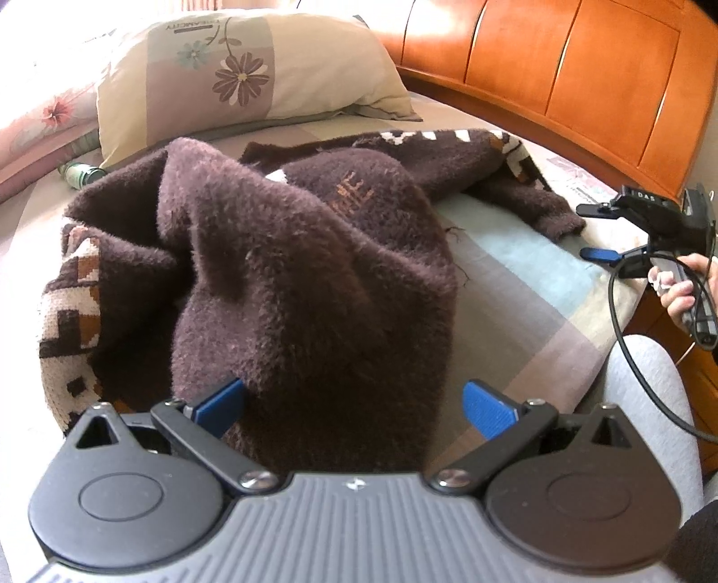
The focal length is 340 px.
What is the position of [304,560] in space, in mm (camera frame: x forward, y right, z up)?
(40, -8, -39)

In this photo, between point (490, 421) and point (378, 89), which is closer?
point (490, 421)

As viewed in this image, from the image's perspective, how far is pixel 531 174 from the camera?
407 mm

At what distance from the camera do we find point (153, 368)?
0.207m

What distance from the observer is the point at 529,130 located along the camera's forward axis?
0.670 metres

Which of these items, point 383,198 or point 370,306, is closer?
point 370,306

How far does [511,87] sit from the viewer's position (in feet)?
2.222

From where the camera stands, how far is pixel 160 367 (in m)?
0.208

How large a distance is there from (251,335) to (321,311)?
35 mm

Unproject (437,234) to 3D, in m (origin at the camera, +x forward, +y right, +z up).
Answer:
(0.231, 0.057, 0.050)

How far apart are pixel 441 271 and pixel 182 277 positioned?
19.8cm

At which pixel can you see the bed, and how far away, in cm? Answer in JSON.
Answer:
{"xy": [516, 287], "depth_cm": 31.2}

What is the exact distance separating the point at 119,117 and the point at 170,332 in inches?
17.77

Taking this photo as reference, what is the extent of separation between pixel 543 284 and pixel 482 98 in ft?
2.234

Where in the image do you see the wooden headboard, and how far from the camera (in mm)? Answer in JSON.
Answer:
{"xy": [584, 85], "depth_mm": 530}

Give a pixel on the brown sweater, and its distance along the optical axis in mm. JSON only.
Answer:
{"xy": [309, 269], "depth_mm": 156}

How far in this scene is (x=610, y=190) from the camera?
52.5 centimetres

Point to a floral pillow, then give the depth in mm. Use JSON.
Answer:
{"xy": [242, 76], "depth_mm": 467}

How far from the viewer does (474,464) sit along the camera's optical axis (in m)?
0.064

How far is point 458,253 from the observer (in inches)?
13.29

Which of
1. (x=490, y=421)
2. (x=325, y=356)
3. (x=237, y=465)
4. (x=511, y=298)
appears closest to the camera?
(x=237, y=465)
